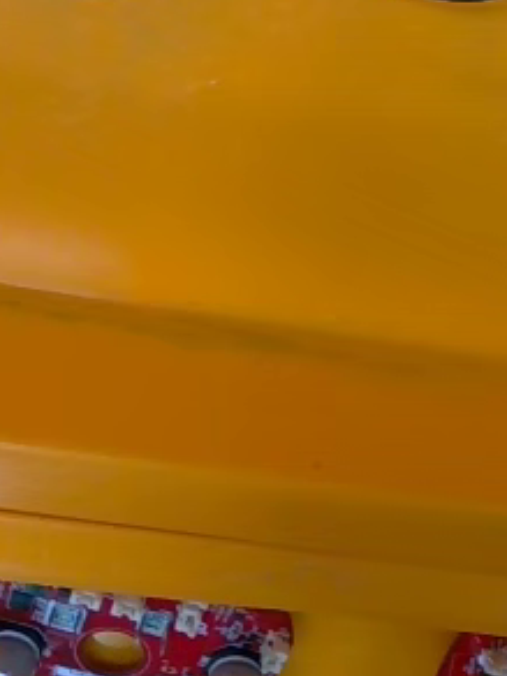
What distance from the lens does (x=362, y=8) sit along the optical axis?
20.2 centimetres

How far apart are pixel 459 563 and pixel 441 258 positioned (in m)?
0.078

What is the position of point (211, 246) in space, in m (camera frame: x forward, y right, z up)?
(0.224, -0.010, 0.023)

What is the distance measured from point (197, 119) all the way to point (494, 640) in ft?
0.531

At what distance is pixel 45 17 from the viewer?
0.202 metres

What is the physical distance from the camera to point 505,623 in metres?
0.190

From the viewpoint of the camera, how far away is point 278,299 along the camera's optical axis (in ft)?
0.753

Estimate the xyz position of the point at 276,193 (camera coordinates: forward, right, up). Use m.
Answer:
(0.219, 0.006, 0.035)

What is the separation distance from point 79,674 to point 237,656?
0.046 m

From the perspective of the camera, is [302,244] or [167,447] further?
[302,244]

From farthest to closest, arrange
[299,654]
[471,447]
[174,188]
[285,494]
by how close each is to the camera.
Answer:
[299,654] → [174,188] → [471,447] → [285,494]

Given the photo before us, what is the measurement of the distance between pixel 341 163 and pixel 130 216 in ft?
0.172

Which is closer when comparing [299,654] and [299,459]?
[299,459]

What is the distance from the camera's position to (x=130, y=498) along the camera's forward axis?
177mm

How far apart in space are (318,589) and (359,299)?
0.076 metres

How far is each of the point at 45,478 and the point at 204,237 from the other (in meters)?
0.075

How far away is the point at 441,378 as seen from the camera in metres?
0.225

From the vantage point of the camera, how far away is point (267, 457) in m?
0.181

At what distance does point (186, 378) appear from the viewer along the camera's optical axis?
204 millimetres

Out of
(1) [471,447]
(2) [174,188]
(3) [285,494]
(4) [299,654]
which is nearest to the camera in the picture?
(3) [285,494]

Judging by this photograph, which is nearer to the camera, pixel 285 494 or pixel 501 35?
pixel 285 494

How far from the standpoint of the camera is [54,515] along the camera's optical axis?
0.178 meters

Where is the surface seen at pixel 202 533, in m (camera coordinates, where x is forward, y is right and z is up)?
(0.180, -0.010, -0.038)
